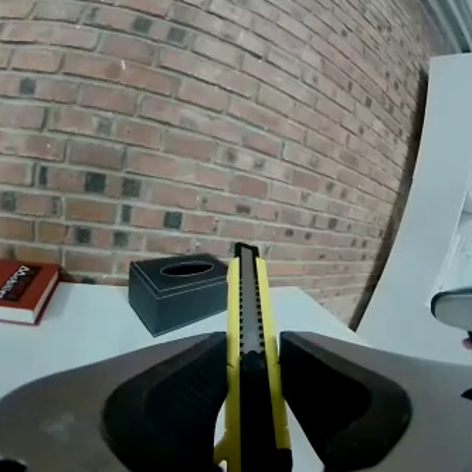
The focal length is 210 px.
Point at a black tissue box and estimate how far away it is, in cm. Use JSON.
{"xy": [179, 288], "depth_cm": 34.1}
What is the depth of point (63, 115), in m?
0.306
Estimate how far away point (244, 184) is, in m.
0.529
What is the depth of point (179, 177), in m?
0.452
